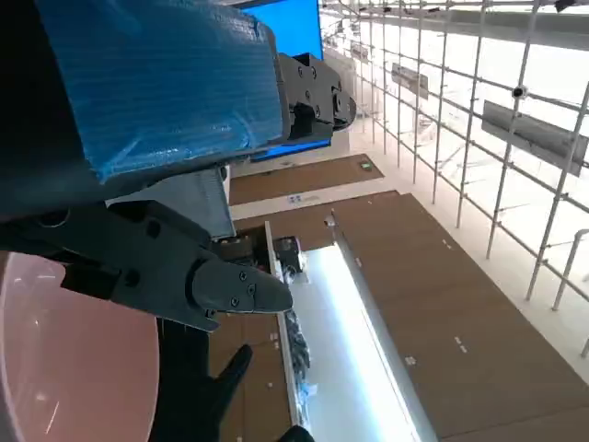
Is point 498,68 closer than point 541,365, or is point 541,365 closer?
point 541,365

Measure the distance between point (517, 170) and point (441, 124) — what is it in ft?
3.618

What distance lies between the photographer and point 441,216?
3734mm

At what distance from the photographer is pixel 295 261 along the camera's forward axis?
127.61 inches

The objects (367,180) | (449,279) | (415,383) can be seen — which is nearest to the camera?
(415,383)

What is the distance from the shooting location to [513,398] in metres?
2.064

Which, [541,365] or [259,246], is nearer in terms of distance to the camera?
[541,365]

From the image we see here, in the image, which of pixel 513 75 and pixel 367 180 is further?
pixel 367 180

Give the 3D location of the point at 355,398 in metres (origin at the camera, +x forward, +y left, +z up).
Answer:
(2.384, -0.414, -1.161)

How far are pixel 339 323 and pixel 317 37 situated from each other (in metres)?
2.160

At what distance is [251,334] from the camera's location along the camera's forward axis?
269.1cm

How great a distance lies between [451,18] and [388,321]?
2903mm

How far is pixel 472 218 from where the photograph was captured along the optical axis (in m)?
3.602

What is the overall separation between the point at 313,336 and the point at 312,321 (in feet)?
0.457

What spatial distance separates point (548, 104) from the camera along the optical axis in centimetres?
266.9

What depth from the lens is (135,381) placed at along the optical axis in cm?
32.6

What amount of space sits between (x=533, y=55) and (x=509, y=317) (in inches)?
77.79

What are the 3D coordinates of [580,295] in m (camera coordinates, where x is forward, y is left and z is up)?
(2.642, -2.122, -0.531)

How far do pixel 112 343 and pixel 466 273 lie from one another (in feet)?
9.972

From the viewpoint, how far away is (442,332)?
8.105 ft

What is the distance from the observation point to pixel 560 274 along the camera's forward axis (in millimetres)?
2757

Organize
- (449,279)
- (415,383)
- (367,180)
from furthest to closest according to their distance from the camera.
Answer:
(367,180)
(449,279)
(415,383)

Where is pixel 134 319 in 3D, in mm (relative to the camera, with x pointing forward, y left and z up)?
(345, 152, -92)
